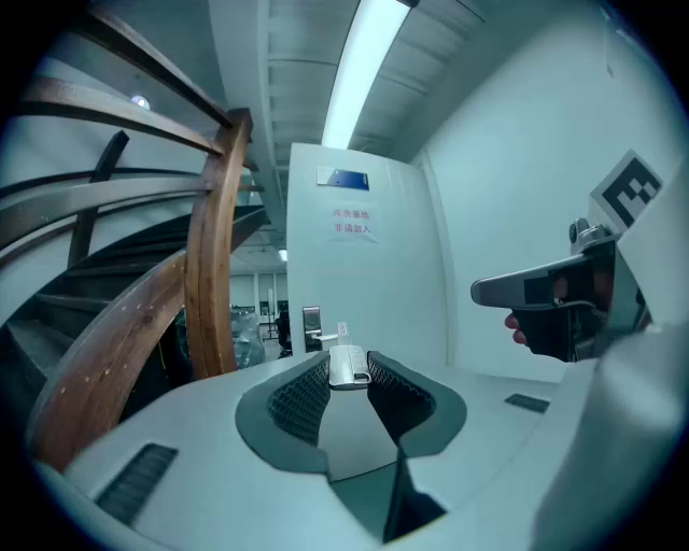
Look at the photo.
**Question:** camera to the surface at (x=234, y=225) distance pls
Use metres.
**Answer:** About 1.015 m from the camera.

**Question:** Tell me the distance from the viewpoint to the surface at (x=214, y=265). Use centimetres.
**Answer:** Roughly 54.2 cm.

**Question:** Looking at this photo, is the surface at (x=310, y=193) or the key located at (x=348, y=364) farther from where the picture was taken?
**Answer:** The surface at (x=310, y=193), by depth.

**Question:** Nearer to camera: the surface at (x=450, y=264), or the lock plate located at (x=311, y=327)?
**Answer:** The lock plate located at (x=311, y=327) is closest.

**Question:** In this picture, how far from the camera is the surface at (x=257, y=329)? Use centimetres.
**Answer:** Roughly 126.0 cm from the viewpoint.

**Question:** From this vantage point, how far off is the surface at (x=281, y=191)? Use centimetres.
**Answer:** 169.5 cm from the camera.

